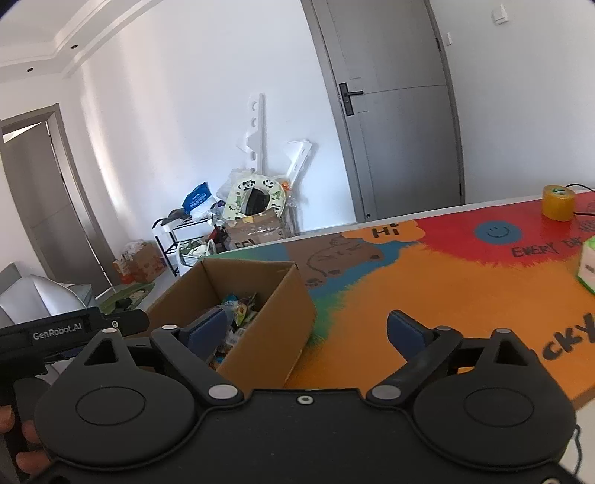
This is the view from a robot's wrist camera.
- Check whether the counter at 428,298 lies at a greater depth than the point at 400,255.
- no
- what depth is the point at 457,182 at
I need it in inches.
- 70.0 inches
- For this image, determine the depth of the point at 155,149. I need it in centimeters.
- 191.3 centimeters
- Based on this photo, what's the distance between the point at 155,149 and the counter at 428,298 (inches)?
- 88.8 inches
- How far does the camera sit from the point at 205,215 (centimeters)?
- 193.9 centimeters
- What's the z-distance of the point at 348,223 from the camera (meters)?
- 2.035 meters
